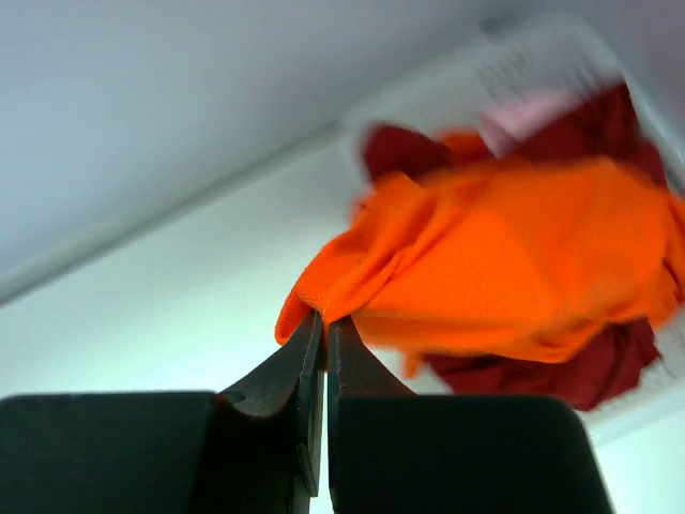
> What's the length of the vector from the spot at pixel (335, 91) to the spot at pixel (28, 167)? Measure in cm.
Somewhere around 33.8 cm.
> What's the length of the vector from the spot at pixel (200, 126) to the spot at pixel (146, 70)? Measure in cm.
Somewhere around 9.9 cm.
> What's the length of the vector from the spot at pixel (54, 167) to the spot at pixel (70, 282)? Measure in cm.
Somewhere around 18.9 cm.
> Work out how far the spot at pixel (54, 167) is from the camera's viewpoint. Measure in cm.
It's about 43.5 cm away.
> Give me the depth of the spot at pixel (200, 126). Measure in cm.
Looks like 47.0 cm.
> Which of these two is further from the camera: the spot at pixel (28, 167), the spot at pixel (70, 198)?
I'd go with the spot at pixel (70, 198).
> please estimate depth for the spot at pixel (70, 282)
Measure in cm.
That's 56.0 cm.
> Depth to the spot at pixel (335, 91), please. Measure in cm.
Depth: 50.8 cm.
